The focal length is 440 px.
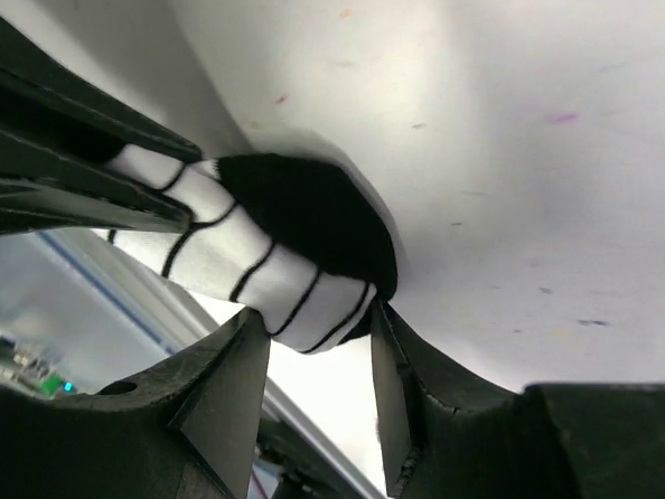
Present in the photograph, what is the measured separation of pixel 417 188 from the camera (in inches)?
4.48

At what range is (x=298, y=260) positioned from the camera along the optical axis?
0.125m

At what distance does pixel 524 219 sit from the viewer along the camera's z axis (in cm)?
10.6

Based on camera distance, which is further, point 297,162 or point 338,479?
point 338,479

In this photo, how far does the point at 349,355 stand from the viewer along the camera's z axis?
19.6cm

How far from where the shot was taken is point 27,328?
0.504 m

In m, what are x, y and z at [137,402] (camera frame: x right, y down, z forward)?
(-0.029, 0.022, 0.064)

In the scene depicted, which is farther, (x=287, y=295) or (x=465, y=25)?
(x=287, y=295)

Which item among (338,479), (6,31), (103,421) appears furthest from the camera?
(338,479)

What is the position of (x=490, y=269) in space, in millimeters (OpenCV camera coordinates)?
(44, 5, 122)

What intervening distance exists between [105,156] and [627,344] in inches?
5.48

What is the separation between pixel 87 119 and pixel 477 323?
121mm

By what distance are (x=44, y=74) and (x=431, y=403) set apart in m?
0.088

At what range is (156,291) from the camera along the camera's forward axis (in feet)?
0.798

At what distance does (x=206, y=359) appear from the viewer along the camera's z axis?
0.092 metres

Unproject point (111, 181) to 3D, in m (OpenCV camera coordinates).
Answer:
(-0.046, -0.014, 0.092)

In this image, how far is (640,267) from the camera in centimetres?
10.1

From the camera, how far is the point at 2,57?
74 millimetres

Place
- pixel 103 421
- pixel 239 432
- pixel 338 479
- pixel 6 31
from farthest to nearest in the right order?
1. pixel 338 479
2. pixel 239 432
3. pixel 6 31
4. pixel 103 421

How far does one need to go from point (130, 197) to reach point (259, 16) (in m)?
0.050

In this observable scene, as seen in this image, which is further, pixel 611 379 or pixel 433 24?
pixel 611 379

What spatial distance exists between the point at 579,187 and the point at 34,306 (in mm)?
457

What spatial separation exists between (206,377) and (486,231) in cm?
7.6
